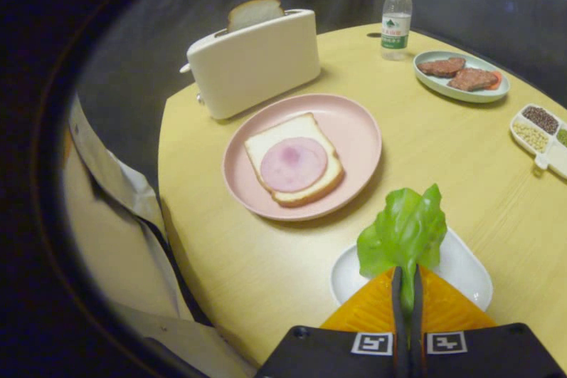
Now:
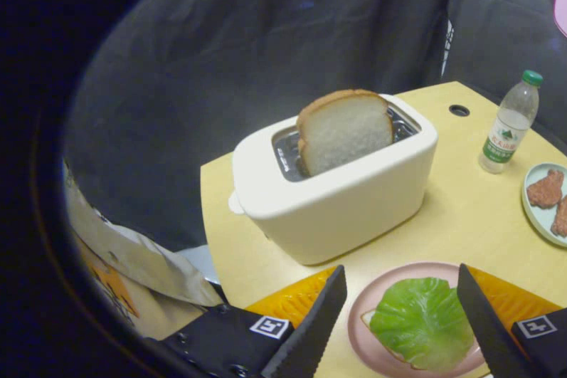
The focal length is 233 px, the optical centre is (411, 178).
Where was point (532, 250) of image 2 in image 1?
[424, 103]
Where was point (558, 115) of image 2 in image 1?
[470, 33]
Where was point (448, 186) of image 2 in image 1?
[348, 70]
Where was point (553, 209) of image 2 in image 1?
[449, 77]
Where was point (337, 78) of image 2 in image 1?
hidden
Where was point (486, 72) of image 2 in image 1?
hidden
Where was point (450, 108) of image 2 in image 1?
[367, 34]
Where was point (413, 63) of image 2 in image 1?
[345, 14]
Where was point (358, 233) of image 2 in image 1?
[261, 84]
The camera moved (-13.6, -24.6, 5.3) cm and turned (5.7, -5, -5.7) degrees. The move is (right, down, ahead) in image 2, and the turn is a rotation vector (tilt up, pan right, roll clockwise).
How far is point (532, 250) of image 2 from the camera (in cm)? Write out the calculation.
In image 1: (424, 103)
Lens distortion: too large to triangulate
Depth by eye ~ 34.1 cm
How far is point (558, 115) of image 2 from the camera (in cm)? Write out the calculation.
In image 1: (470, 33)
Lens distortion: too large to triangulate
Depth by eye ~ 55.6 cm
